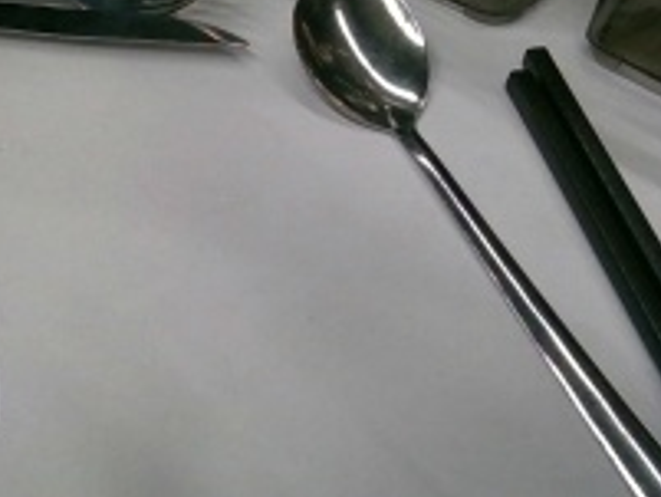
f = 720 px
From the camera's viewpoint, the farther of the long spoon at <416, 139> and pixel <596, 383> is the long spoon at <416, 139>.
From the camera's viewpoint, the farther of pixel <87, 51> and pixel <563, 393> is pixel <87, 51>.
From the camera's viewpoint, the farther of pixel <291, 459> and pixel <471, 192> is pixel <471, 192>.
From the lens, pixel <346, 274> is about 6 inches away.
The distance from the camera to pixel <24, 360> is 6 inches.
